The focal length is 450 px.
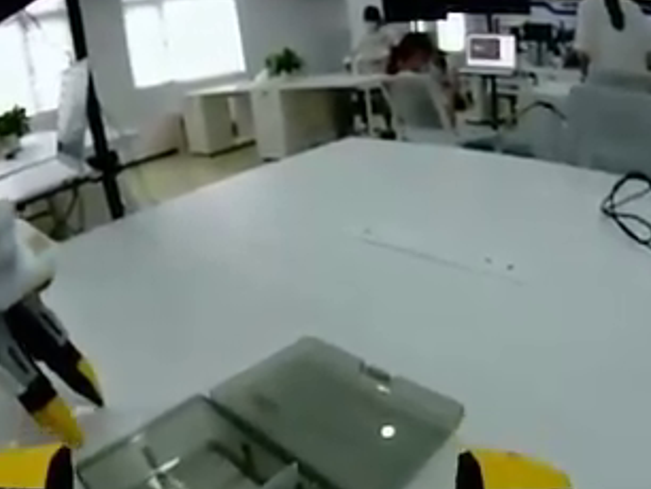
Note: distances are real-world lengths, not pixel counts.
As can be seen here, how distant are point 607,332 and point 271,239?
499 mm

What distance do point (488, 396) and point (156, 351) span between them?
13.15 inches

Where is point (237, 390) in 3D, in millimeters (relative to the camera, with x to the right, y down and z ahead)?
(-69, 117, 342)

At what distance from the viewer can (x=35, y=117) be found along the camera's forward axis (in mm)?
3993

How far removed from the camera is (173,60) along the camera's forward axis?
5.00 m

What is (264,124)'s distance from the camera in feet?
13.59

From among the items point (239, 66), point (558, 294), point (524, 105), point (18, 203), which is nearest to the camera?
point (558, 294)

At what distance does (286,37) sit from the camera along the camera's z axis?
6.05 metres

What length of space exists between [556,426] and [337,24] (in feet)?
23.78

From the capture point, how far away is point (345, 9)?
661.1 cm

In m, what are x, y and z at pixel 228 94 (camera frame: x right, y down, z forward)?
(-1.007, -1.620, 4.577)

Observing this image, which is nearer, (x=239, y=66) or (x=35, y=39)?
(x=35, y=39)

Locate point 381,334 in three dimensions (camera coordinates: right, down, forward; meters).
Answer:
(0.059, 0.092, 0.455)

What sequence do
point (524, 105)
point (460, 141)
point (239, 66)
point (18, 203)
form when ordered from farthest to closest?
point (239, 66) > point (524, 105) > point (460, 141) > point (18, 203)

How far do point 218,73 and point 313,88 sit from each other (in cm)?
198.0

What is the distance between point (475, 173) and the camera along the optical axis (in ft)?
3.15

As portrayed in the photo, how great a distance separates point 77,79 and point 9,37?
429.1cm

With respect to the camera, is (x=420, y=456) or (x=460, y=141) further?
(x=460, y=141)

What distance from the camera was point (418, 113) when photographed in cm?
217.4

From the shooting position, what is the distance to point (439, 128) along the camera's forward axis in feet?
7.00

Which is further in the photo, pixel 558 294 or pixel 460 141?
pixel 460 141

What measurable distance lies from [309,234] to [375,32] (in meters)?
4.10

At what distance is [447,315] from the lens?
0.47m
